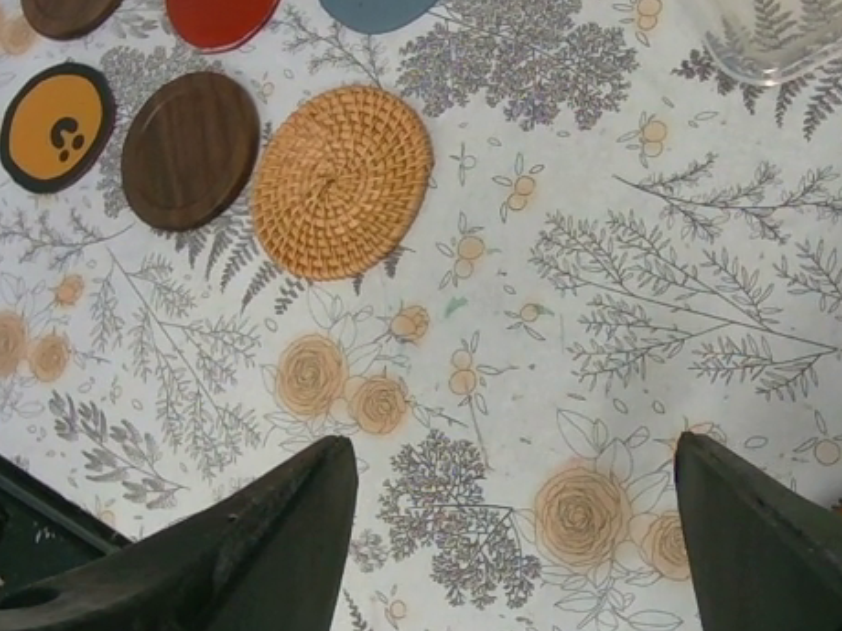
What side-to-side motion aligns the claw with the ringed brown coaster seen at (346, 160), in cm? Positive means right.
-8.3
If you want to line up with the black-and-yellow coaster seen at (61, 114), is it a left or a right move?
left
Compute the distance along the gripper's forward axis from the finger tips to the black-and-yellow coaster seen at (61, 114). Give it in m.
0.329
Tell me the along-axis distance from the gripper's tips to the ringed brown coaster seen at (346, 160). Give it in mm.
237
